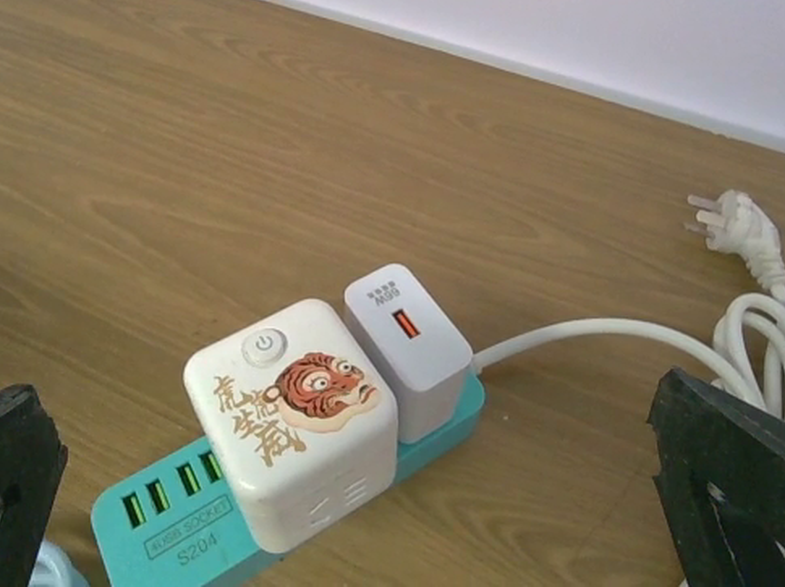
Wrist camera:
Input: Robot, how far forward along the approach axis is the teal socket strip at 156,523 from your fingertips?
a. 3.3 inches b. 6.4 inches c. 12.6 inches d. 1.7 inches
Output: a.
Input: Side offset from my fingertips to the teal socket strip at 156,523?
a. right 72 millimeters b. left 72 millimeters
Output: b.
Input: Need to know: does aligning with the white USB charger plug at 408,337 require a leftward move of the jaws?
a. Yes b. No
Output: b.
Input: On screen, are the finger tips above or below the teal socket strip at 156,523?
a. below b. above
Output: b.
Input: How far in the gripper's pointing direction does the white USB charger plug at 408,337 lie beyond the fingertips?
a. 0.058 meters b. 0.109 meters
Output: b.
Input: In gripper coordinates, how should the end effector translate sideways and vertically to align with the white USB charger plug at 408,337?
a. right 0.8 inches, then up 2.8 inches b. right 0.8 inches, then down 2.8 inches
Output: b.
